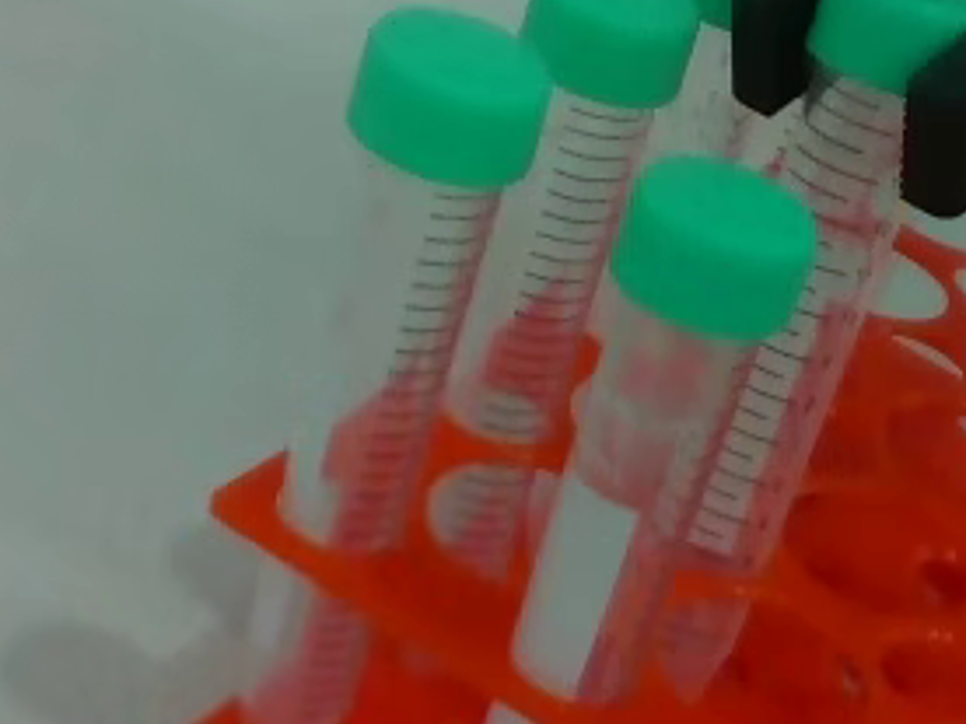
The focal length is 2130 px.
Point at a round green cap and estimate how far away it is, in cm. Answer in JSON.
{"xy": [610, 26], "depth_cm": 24.7}
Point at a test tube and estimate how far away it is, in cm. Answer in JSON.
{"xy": [712, 260], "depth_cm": 21.1}
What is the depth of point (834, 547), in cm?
34.4
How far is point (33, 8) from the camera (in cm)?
44.2
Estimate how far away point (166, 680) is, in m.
0.305
